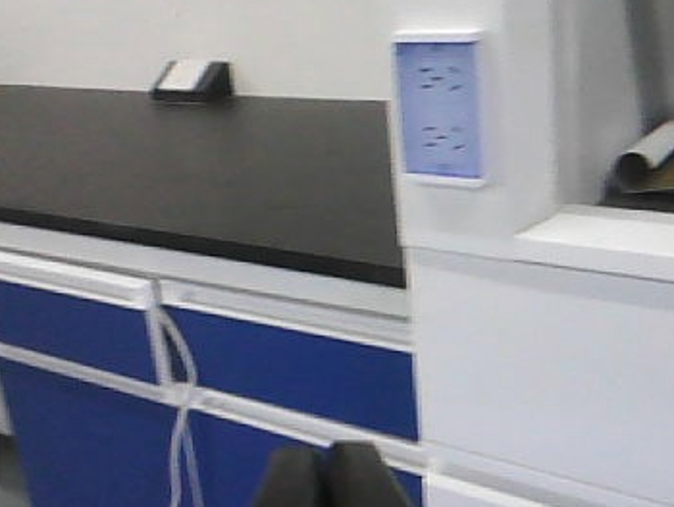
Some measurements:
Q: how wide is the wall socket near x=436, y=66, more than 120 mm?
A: no
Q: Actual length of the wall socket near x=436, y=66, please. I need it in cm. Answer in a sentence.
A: A ruler laid along the wall socket near x=436, y=66 would read about 10.9 cm.
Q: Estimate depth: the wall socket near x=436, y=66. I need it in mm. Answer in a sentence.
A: The wall socket near x=436, y=66 is at a depth of 686 mm.
